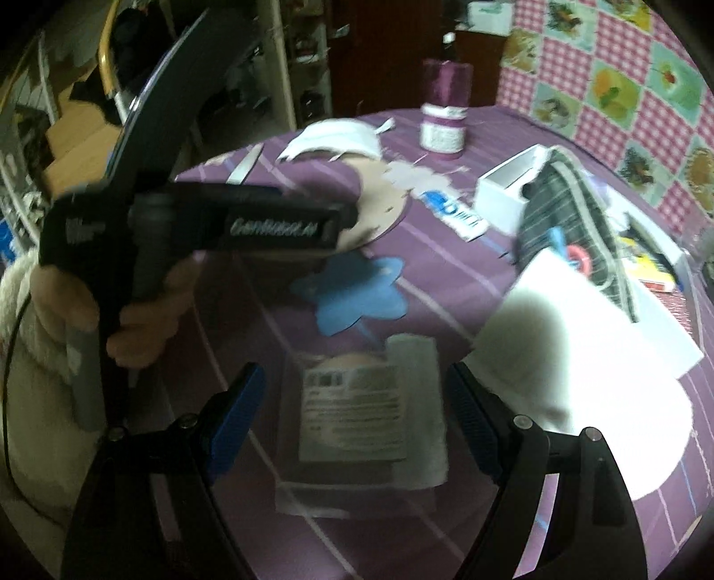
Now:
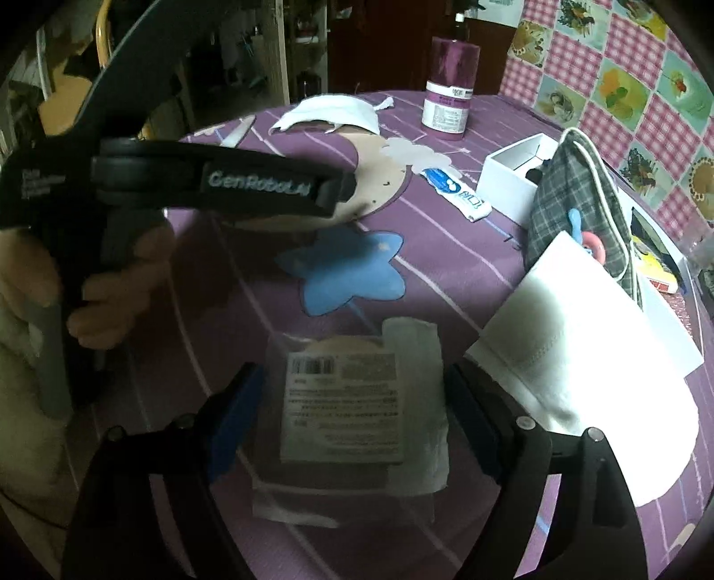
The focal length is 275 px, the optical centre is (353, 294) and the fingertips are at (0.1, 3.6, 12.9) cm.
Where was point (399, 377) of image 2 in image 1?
[401, 386]
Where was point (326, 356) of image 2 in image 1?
[337, 370]
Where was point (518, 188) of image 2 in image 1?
[510, 206]
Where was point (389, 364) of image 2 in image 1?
[391, 375]
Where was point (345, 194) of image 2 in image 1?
[348, 226]
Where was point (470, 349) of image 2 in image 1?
[465, 358]
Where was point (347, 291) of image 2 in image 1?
[355, 312]
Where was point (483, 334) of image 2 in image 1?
[475, 346]
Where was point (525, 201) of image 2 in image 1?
[517, 218]
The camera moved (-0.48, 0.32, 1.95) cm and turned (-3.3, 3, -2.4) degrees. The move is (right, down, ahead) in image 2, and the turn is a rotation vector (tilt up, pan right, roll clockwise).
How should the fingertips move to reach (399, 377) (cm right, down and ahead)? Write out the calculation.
Match in image 1: (401, 386)
Lens distortion: small
With the camera's turn undone = (401, 386) rotated by (3.3, -3, 2.4) degrees = (382, 370)
Parallax in x = 382 - 399 = -17 px
Pixels from centre = 382 - 353 = 29 px
Depth = (focal length × move right - pixels from centre × move ahead) / parallax = (275 × (-0.48) - 29 × 1.95) / (-17) = (-132 - 56.55) / (-17) = -188.55 / (-17) = 11.1 cm
Right of the camera ≈ 2.0 cm
Down from the camera ≈ 3.5 cm
From the fingertips = (right, down, depth) - fingertips = (2.0, 3.5, 11.1) - (0.1, 3.6, 12.9) = (1.9, -0.1, -1.8) cm
Between the fingers? yes
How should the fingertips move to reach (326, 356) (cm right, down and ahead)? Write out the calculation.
Match in image 1: (337, 370)
Lens distortion: small
With the camera's turn undone = (337, 370) rotated by (3.3, -3, 2.4) degrees = (320, 352)
Parallax in x = 320 - 326 = -6 px, too small to triangulate
Depth by eye ≈ 11.9 cm
Right of the camera = (x - centre x) × depth / focal length = (326 - 353) × 11.9 / 275 = -1.2 cm
Down from the camera = (y - centre y) × depth / focal length = (356 - 294) × 11.9 / 275 = 2.7 cm
From the fingertips = (right, down, depth) - fingertips = (-1.2, 2.7, 11.9) - (0.1, 3.6, 12.9) = (-1.3, -0.9, -1.0) cm
Between the fingers? maybe
